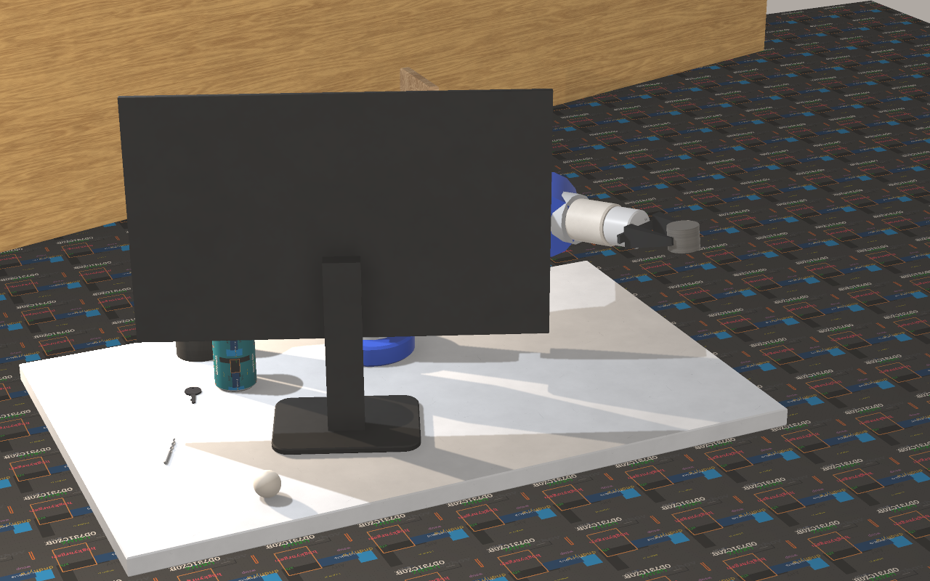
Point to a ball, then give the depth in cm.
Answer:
(267, 484), 260.6 cm

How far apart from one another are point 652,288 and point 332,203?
3085 millimetres

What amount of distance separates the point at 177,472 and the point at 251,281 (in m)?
0.294

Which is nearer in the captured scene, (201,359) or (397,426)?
(397,426)

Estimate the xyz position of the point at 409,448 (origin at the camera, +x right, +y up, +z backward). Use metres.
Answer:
(-0.081, -0.231, -2.749)

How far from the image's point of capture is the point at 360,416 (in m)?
2.784

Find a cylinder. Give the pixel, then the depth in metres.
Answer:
[684,236], 2.936 metres

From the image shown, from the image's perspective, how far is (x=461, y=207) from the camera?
268.8cm

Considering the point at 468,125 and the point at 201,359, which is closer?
the point at 468,125

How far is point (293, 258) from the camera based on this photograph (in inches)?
106.57

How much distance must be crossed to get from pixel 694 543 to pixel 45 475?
62.73 inches

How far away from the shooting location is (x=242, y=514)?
258.7cm

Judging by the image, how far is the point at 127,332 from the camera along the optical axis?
5388mm

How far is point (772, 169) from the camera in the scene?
663.3cm

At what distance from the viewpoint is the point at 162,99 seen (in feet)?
8.538

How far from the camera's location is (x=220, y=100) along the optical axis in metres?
2.607

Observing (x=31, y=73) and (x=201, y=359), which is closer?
(x=201, y=359)

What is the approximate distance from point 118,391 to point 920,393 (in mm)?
2725

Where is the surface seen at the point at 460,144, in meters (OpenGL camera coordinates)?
(-0.007, 0.206, -2.650)
